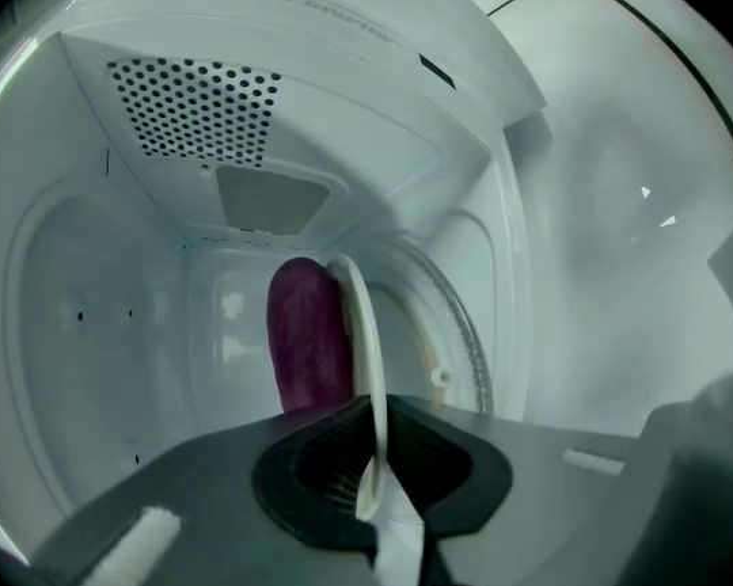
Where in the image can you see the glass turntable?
(462, 341)

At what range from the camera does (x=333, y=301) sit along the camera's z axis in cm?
12.9

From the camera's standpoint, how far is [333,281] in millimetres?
134

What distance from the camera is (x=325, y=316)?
0.124 m

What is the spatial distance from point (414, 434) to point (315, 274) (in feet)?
0.351

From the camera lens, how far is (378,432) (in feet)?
0.308

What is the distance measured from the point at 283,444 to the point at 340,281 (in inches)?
3.81

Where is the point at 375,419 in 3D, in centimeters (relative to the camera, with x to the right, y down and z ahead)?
(0.4, 6.7, 9.6)

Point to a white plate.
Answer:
(360, 349)

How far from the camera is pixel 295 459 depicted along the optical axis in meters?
0.052

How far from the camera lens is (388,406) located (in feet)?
0.314

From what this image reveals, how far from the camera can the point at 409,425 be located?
8.2cm

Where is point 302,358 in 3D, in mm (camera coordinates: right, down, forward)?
(-40, 40, 119)

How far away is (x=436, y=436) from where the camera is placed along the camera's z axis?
0.065 m
